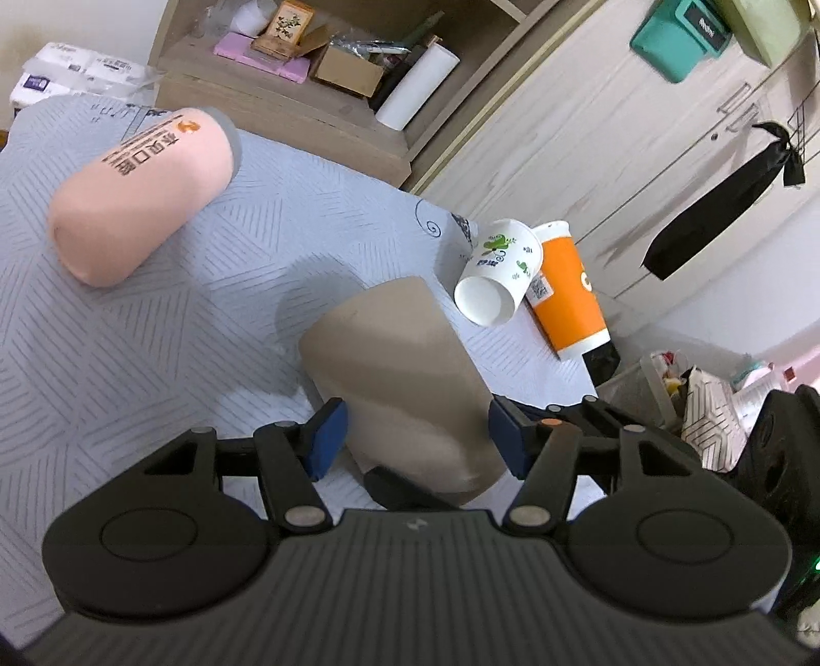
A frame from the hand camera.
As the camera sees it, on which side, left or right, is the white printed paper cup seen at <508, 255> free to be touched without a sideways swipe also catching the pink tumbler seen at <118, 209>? Right
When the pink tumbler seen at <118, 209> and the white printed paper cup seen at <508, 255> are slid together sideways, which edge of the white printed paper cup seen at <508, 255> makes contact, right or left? Left
